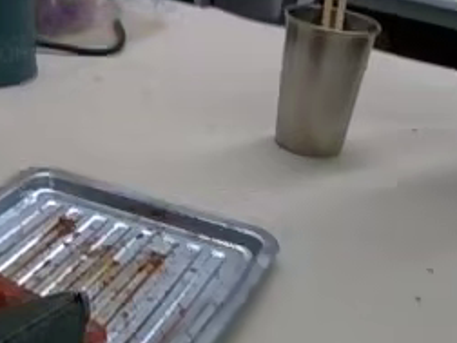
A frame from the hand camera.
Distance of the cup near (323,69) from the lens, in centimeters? Approximately 42.5 cm
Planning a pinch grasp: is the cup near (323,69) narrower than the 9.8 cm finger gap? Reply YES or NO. YES
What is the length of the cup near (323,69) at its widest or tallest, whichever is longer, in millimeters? Approximately 82 mm
